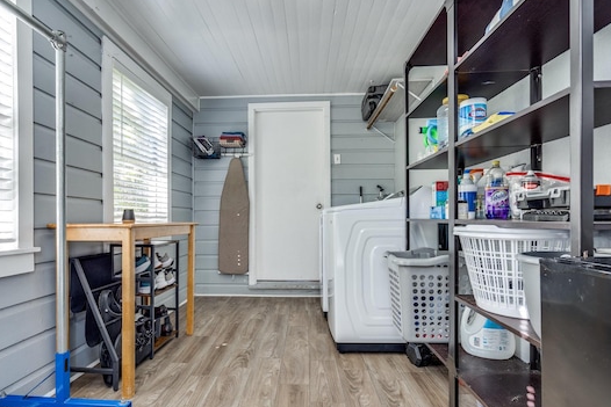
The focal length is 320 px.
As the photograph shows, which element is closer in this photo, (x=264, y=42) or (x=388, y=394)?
(x=388, y=394)

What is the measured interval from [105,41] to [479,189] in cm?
230

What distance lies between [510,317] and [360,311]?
1.01 m

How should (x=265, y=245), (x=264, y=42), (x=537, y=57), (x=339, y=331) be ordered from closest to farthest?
(x=537, y=57) < (x=339, y=331) < (x=264, y=42) < (x=265, y=245)

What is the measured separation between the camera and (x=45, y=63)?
150 cm

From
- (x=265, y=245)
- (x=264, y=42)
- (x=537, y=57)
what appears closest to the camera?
(x=537, y=57)

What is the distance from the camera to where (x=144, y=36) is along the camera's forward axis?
7.68 ft

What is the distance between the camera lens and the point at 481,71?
1462 millimetres

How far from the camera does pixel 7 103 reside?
4.32 feet

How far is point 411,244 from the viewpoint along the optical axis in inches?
78.3

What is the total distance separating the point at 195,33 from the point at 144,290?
1.81 meters

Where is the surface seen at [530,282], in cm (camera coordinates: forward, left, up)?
(88, -59, -21)

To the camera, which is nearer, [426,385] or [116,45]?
[426,385]

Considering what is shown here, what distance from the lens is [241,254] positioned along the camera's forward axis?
11.1 feet

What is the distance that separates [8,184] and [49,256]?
14.8 inches

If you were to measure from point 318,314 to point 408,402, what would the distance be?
141 cm

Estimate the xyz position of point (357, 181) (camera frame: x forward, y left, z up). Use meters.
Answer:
(3.53, -0.54, 0.23)

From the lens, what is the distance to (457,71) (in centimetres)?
138

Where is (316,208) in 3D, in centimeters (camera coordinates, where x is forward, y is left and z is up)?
(350, -11, -6)

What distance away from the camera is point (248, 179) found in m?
3.48

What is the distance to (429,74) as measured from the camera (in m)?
2.82

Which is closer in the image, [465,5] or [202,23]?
[465,5]

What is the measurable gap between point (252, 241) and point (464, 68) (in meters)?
2.56
